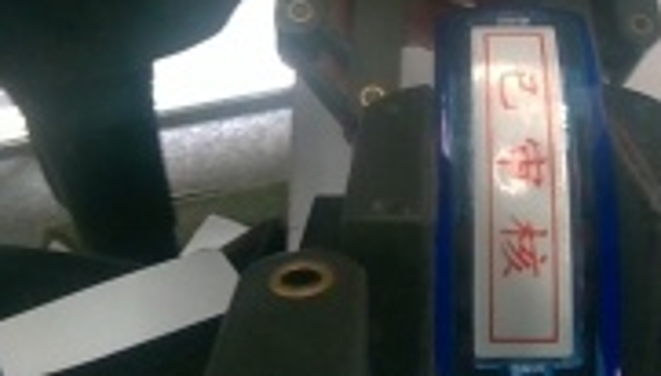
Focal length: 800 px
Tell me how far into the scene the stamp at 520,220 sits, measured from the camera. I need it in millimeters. Somewhere near 87 mm.
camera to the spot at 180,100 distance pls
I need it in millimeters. It's roughly 1503 mm from the lens.
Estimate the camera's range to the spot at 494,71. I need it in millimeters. It's about 93 mm away.
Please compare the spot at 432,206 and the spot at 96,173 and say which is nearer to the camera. Closer: the spot at 432,206
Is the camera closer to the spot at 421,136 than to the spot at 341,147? yes
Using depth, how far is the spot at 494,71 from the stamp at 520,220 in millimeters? I'd say 19 mm.
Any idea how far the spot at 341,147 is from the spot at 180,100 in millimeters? Roughly 1194 mm in a straight line.
